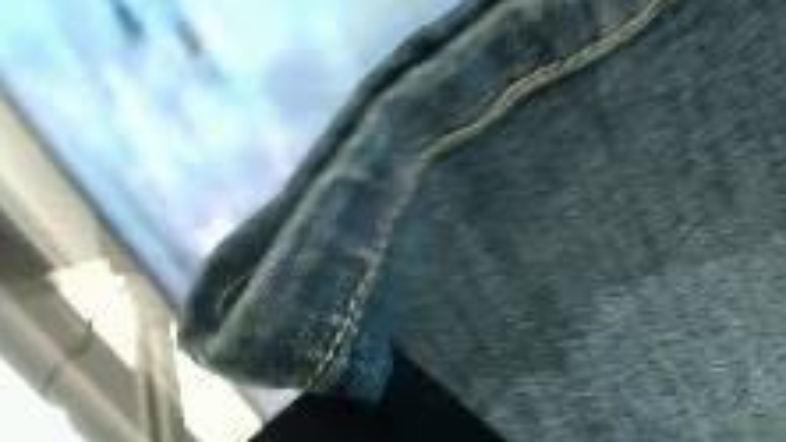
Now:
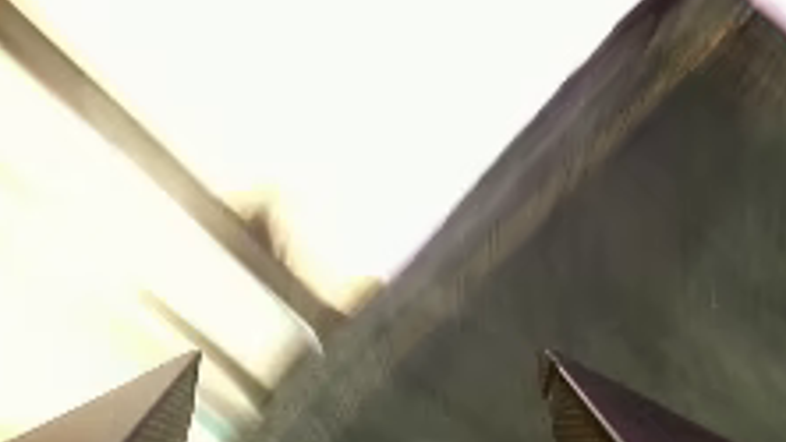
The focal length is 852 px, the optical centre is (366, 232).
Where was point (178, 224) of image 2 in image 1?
out of view
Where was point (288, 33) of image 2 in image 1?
out of view
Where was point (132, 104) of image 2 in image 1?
out of view
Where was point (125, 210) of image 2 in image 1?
out of view
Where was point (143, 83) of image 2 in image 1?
out of view
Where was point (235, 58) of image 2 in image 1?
out of view
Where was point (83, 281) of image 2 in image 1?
out of view
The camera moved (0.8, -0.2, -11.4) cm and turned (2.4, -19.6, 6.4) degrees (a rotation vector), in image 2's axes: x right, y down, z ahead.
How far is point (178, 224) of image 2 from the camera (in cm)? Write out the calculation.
Match in image 1: out of view, so can't triangulate
Depth by eye ~ 26.5 cm
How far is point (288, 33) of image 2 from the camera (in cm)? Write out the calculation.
Match in image 1: out of view, so can't triangulate
Depth by eye ~ 24.0 cm
